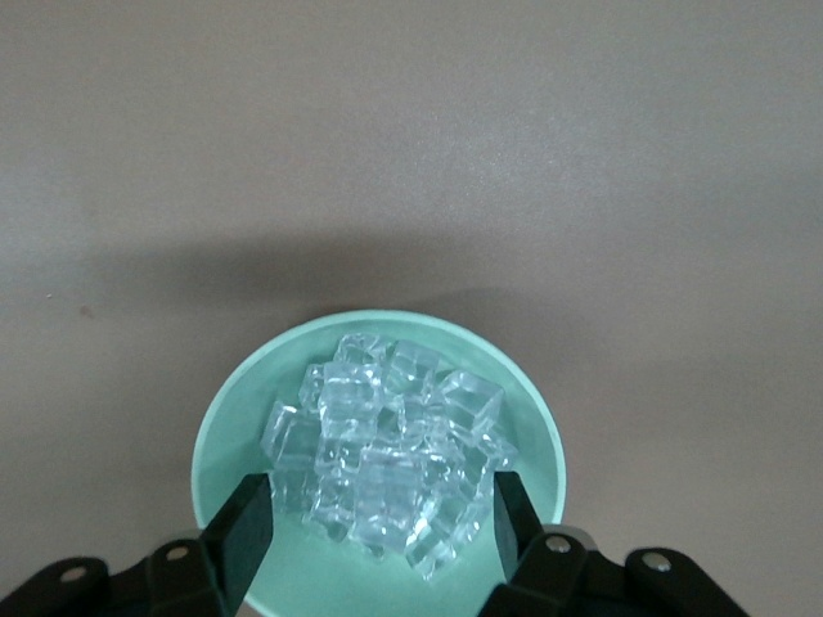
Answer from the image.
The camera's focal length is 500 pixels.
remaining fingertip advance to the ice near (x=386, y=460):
4 centimeters.
